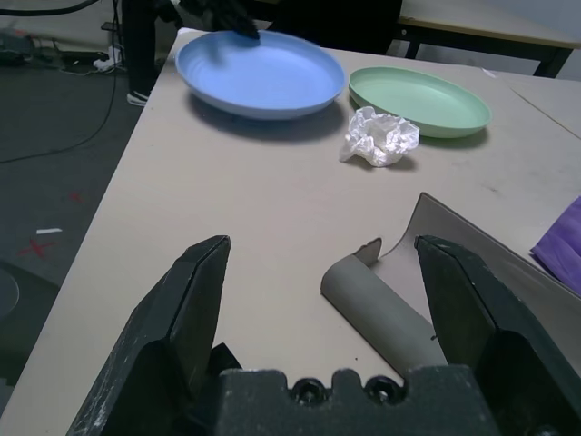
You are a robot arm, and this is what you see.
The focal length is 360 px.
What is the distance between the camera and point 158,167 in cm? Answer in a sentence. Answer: Measured from the camera, point 158,167 is 30 cm away.
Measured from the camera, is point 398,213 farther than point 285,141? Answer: no
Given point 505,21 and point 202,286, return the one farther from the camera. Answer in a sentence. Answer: Between point 202,286 and point 505,21, the one that lies farther from the camera is point 505,21.
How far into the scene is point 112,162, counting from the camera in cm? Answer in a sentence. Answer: Looking through the camera, point 112,162 is about 164 cm away.
